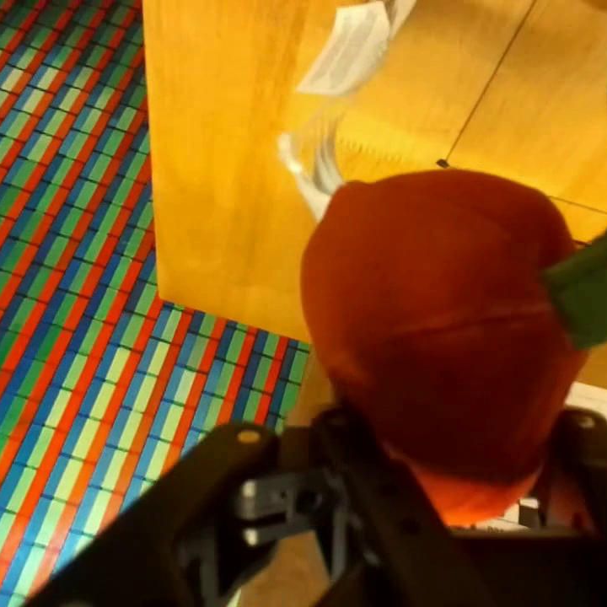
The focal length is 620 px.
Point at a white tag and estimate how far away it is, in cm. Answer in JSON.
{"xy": [347, 61], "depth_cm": 24.4}
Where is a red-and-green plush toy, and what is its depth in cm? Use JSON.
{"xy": [460, 310], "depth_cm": 12.4}
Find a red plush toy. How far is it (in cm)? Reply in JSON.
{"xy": [448, 357], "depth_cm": 12.4}
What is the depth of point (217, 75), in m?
0.280
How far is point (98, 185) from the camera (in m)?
0.843
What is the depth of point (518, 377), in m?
0.124
